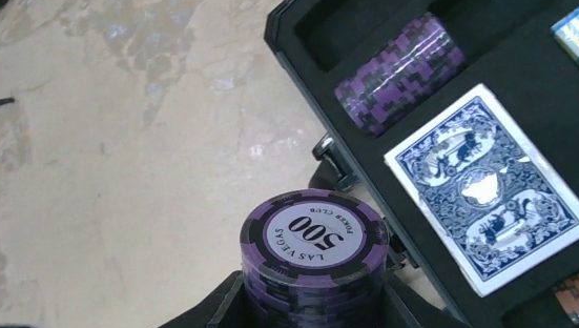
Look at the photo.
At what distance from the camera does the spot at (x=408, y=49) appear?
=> 9.4 in, roughly.
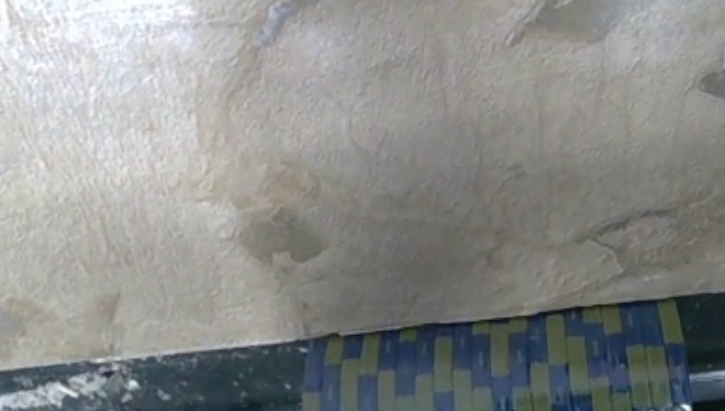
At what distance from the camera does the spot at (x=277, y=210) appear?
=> 5.2 in, roughly.
